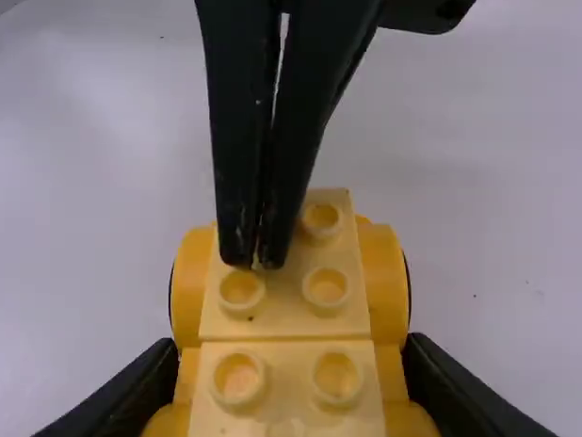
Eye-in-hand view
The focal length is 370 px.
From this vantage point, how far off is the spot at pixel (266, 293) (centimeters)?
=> I'd say 7.1 centimeters.
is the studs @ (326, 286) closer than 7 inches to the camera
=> yes
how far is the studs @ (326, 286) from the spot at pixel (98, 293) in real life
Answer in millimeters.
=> Approximately 88 millimeters.
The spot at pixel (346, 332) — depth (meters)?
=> 0.067 meters, roughly.
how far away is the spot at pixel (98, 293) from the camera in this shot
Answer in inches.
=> The depth is 4.9 inches.
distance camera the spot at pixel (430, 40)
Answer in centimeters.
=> 23.3 centimeters or so.
